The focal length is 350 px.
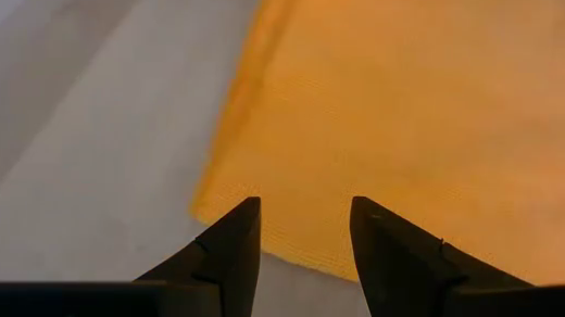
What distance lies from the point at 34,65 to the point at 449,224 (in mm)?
200

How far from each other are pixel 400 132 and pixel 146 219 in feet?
0.387

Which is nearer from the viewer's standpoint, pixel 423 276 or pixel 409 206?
pixel 423 276

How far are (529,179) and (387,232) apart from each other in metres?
0.122

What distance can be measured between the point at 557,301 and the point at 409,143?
5.06 inches

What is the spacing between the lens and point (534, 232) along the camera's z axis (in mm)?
156

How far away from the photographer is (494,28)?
182 mm

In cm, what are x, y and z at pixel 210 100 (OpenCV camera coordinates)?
(-3.3, -2.6, 15.9)

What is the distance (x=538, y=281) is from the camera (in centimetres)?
15.0

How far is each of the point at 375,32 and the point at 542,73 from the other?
0.283 ft

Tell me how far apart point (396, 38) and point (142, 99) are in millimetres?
125

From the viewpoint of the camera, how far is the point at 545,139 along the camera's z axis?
168 mm

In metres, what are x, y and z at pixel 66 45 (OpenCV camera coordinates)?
(-0.101, -0.053, 0.161)

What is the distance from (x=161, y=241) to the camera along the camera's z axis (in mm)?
143

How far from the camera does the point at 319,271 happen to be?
14.5 centimetres

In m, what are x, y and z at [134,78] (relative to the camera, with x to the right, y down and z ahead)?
(-0.068, -0.037, 0.159)

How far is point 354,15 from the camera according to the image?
0.578 feet

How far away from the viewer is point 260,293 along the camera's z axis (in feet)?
0.462

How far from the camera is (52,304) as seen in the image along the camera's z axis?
34 millimetres

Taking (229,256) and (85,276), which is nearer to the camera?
(229,256)

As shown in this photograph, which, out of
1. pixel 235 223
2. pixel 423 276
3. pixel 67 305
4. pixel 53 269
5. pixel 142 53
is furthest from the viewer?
pixel 142 53

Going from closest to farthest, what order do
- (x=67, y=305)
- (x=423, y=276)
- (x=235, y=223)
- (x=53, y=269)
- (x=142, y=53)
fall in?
1. (x=67, y=305)
2. (x=423, y=276)
3. (x=235, y=223)
4. (x=53, y=269)
5. (x=142, y=53)

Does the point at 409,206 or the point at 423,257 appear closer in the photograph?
the point at 423,257
